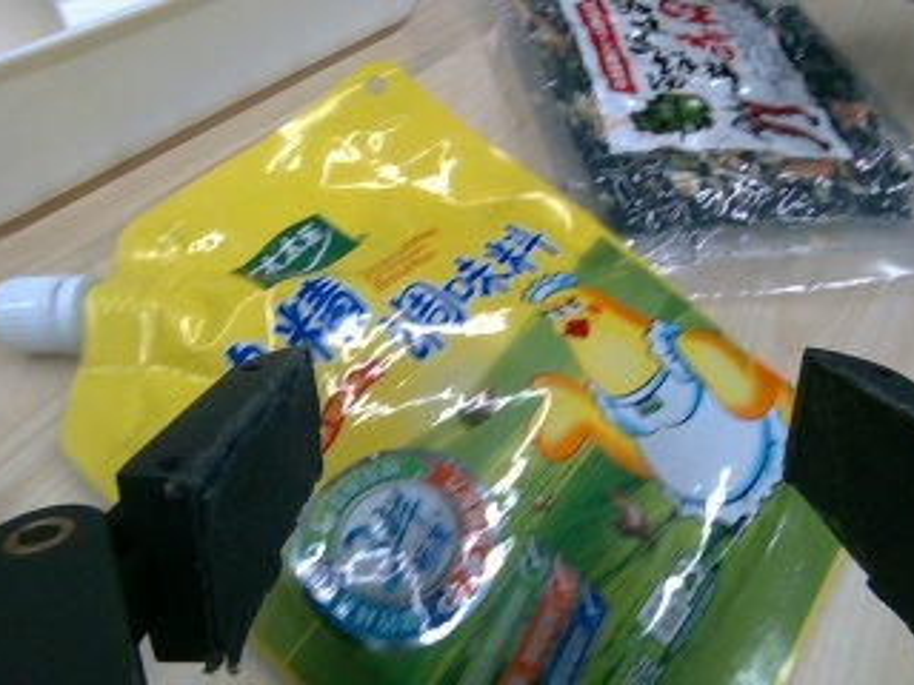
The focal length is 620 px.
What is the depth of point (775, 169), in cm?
23.1
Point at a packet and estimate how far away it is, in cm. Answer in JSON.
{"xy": [555, 535], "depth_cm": 13.1}
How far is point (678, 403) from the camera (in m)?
0.153
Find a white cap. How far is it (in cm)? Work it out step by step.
Location: (35, 303)
Endpoints: (41, 278), (41, 352)
Size in the image = 352 - 278 = 74 px
Real size ≈ 1.9 cm
Distance from the camera = focal length · real size / size in the image = 620 · 1.9 / 74 = 15.9 cm
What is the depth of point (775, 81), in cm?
26.7
